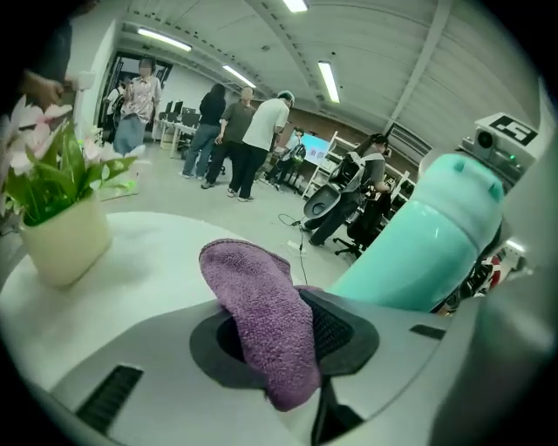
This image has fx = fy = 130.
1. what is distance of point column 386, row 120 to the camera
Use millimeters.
~2070 mm.
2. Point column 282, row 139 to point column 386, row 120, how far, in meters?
~2.88 m.
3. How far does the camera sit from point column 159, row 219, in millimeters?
~183 mm.
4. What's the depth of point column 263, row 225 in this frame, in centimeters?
~165 cm.
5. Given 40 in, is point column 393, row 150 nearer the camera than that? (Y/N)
N.
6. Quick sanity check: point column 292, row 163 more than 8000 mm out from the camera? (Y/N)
N.
